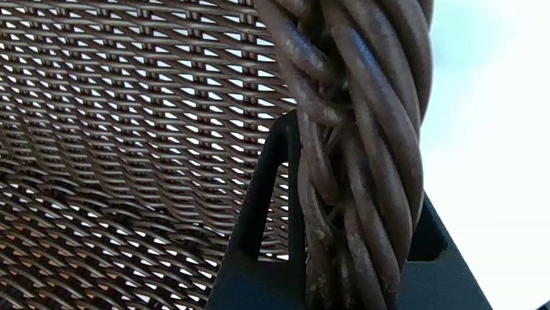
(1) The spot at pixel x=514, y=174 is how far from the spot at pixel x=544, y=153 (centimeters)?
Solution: 2 centimeters
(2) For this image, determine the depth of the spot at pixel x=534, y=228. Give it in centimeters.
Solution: 29 centimeters
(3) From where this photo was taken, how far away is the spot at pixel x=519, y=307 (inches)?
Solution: 12 inches
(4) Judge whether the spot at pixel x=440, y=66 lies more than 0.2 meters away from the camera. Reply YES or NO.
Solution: YES
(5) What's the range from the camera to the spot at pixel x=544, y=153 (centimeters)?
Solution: 27 centimeters
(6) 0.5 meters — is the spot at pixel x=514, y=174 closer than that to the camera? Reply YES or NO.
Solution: YES
